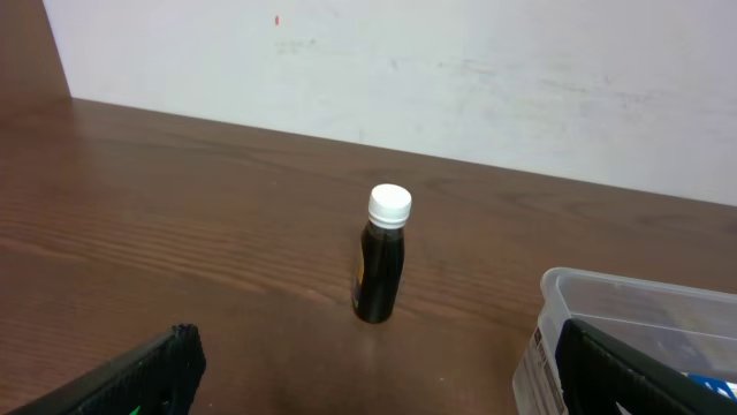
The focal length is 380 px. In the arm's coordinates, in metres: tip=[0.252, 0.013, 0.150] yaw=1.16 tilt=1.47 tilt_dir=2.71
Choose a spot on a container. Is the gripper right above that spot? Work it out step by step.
Container: at (674, 321)
Spot straight below the gripper: below the image
Gap right in the image ≈ 0.219 m
Gap up in the image ≈ 0.108 m
Image right, in the arm's axes = (cos(yaw), sin(yaw)) = (cos(1.16), sin(1.16)) = (0.399, 0.917)
Image up, in the arm's axes = (-sin(yaw), cos(yaw)) = (-0.917, 0.399)
Move = gap right * image right + gap up * image up = 0.219 * (0.399, 0.917) + 0.108 * (-0.917, 0.399) = (-0.012, 0.244) m
Target = tip + move = (0.252, 0.013) + (-0.012, 0.244) = (0.240, 0.257) m
Distance to move = sqrt((-0.012)^2 + 0.244^2) = 0.244 m
Lined up (within 0.02 m)? 0.244 >= 0.02, so no
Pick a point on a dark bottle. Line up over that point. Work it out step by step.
Dark bottle: at (389, 202)
Spot straight below the gripper: below the image
Gap right in the image ≈ 0.021 m
Gap up in the image ≈ 0.160 m
Image right, in the arm's axes = (cos(yaw), sin(yaw)) = (cos(1.16), sin(1.16)) = (0.399, 0.917)
Image up, in the arm's axes = (-sin(yaw), cos(yaw)) = (-0.917, 0.399)
Move = gap right * image right + gap up * image up = 0.021 * (0.399, 0.917) + 0.160 * (-0.917, 0.399) = (-0.138, 0.083) m
Target = tip + move = (0.252, 0.013) + (-0.138, 0.083) = (0.114, 0.096) m
Distance to move = sqrt((-0.138)^2 + 0.083^2) = 0.161 m
Already lined up (within 0.02 m)? 0.161 >= 0.02, so no
